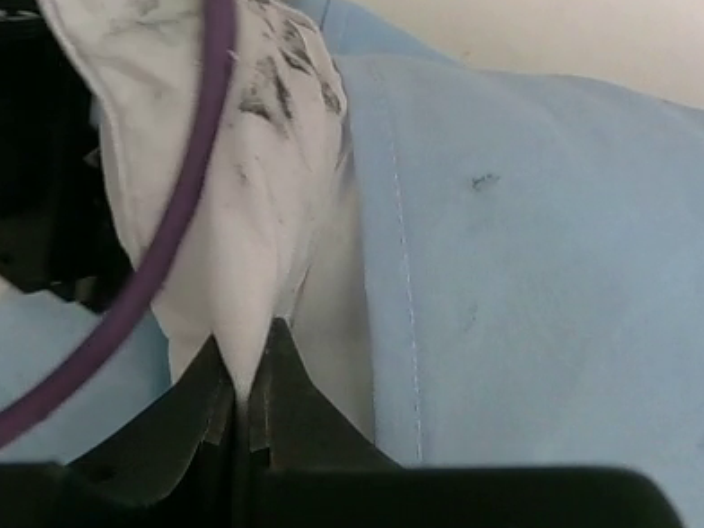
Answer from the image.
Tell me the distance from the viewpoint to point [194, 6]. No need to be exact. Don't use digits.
fourteen centimetres

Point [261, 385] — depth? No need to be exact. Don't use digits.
ten centimetres

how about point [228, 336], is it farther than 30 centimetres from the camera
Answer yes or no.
no

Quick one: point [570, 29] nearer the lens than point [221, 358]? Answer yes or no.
no

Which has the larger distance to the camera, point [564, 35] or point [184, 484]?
point [564, 35]

